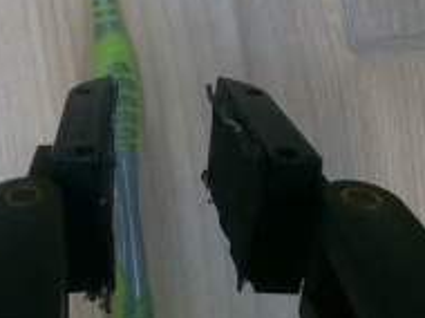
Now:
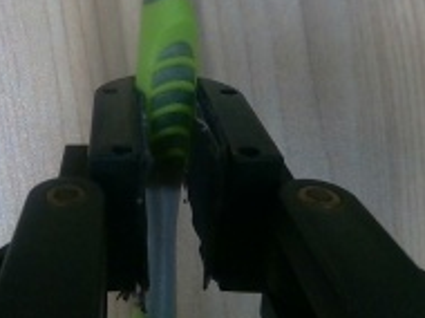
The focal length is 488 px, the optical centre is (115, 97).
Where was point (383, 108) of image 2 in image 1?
[311, 128]
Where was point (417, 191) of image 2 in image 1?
hidden
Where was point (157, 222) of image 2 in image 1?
[126, 225]
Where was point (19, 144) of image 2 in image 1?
[8, 162]
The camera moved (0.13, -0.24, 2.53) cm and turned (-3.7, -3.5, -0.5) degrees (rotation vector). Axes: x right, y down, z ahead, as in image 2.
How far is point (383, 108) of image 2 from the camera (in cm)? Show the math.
Match in image 1: (311, 128)
Lens distortion: small
With the camera's turn undone = (311, 128) rotated by (3.7, 3.5, 0.5) degrees = (346, 99)
Shift in x = 346 - 383 = -37 px
Pixels from centre = 346 - 115 = 231 px
Depth = (focal length · move right - pixels from centre · move ahead) / shift = (488 · 0.13 - 231 · 2.53) / (-37) = (63.44 - 584.43) / (-37) = -520.99 / (-37) = 14.1 cm
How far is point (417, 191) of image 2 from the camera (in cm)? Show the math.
Match in image 1: hidden, so can't triangulate
Estimated depth ≈ 13.7 cm
